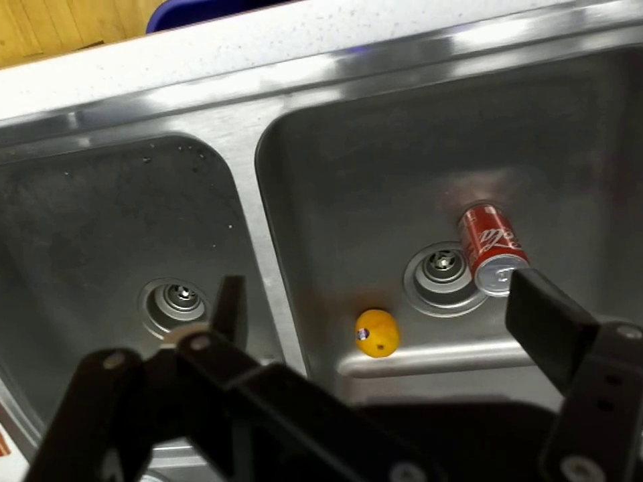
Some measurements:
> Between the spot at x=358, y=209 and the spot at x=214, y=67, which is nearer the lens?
the spot at x=214, y=67
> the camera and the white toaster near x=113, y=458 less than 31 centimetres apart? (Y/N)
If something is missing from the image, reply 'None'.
None
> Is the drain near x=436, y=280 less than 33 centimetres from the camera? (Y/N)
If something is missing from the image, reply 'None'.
N
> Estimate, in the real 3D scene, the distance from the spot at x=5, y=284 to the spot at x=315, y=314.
about 40.2 centimetres
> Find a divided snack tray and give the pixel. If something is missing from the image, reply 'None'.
None
